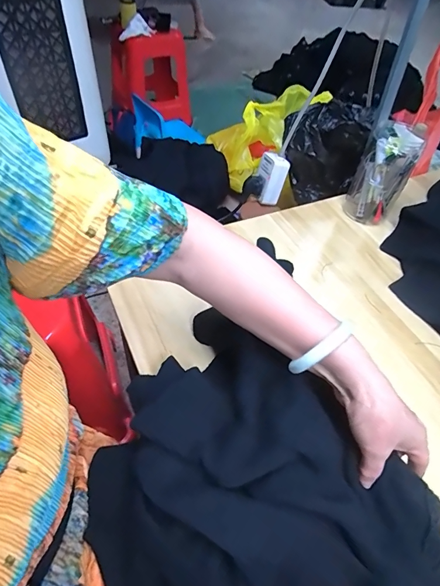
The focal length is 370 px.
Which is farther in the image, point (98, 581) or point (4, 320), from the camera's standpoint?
point (98, 581)

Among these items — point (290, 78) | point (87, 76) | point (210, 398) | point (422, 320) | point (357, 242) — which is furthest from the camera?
point (290, 78)

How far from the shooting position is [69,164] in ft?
0.788

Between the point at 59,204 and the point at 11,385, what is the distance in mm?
116

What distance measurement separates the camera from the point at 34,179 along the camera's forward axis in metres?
0.213

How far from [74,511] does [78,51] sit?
1125 mm

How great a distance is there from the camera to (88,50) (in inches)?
41.13

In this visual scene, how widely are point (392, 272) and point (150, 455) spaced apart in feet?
1.511

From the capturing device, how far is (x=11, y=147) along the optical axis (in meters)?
0.201

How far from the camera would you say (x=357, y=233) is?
650mm

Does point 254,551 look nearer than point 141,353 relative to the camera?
Yes

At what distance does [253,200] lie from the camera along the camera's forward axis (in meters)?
0.733

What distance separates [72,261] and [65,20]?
3.424 feet

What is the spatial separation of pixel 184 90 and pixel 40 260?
2158 mm

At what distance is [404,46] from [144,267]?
20.23 inches

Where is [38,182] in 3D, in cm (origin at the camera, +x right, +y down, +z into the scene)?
(-10.6, -6.5, 21.5)

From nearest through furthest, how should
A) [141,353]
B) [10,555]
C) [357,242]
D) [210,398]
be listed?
[10,555] < [210,398] < [141,353] < [357,242]

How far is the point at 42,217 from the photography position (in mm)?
222

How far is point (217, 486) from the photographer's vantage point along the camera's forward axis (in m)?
0.322

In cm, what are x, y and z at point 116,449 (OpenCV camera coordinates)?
(-13.1, 19.9, 46.6)

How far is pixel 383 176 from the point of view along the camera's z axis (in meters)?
0.617

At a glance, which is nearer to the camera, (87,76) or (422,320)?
(422,320)

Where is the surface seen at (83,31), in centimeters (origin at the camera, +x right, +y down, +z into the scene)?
(-37.9, -72.9, 102.1)
